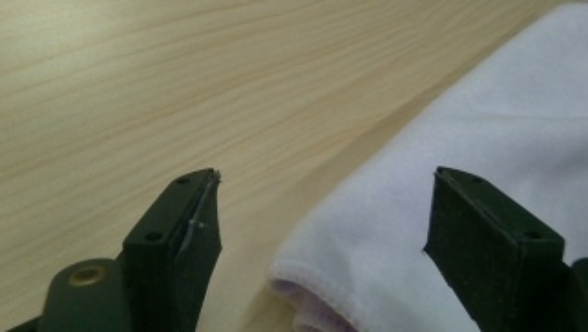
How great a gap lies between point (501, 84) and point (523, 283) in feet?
0.625

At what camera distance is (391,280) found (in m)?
0.145

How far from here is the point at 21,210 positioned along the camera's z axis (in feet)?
0.434

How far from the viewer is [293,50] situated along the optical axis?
0.224 meters

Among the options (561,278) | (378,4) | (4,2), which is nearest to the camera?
(561,278)

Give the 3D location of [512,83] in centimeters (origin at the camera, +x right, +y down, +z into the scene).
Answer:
(12.7, -4.8, 23.2)

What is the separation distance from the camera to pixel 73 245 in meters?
0.131

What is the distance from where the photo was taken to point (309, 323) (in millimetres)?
127

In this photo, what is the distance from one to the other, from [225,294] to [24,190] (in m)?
0.080

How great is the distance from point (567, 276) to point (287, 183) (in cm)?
11.6

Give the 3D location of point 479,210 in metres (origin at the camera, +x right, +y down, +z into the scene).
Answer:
(0.037, 0.009, 0.080)

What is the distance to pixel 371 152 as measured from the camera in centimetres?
19.7

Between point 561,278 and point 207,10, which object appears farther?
point 207,10

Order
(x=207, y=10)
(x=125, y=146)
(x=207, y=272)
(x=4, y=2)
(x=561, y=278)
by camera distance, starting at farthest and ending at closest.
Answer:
(x=207, y=10) > (x=4, y=2) > (x=125, y=146) > (x=207, y=272) > (x=561, y=278)

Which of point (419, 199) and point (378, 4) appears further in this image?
point (378, 4)

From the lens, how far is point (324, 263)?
0.132 m

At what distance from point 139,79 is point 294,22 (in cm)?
10.3

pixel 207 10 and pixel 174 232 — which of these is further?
pixel 207 10

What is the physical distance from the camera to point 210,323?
5.14 inches

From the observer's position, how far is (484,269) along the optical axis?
77 millimetres

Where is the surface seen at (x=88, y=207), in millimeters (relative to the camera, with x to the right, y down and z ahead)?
(-74, 15, 140)

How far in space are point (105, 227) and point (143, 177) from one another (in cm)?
2.4

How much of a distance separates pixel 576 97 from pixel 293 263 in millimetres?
221
